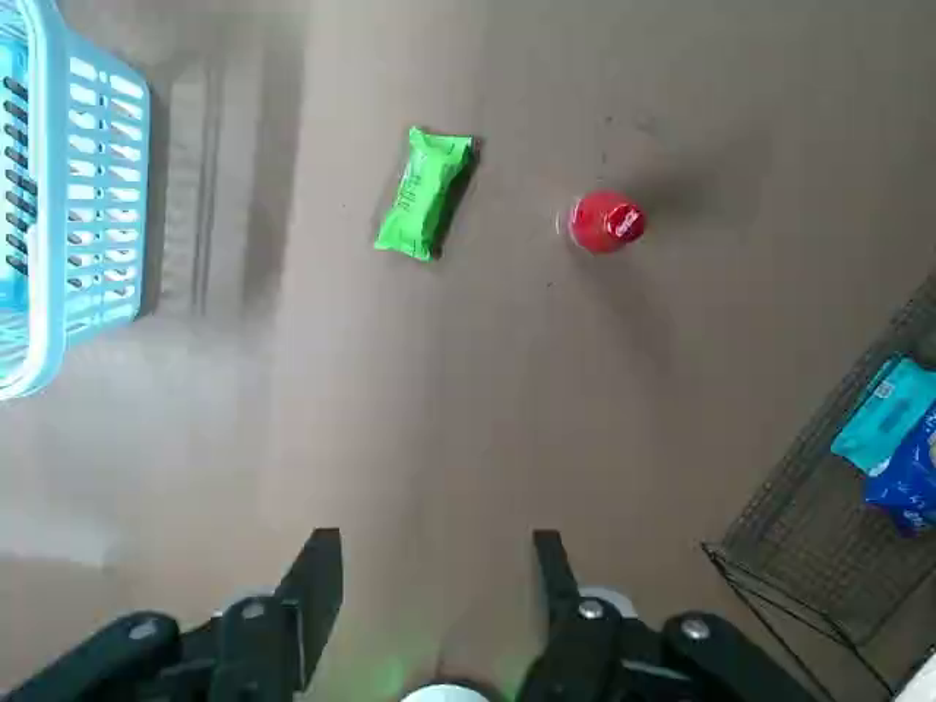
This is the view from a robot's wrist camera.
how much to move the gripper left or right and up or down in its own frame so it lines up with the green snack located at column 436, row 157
left by 24 millimetres and up by 193 millimetres
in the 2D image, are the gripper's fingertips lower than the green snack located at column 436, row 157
yes
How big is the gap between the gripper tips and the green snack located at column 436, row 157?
443 millimetres
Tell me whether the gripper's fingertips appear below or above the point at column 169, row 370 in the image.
below
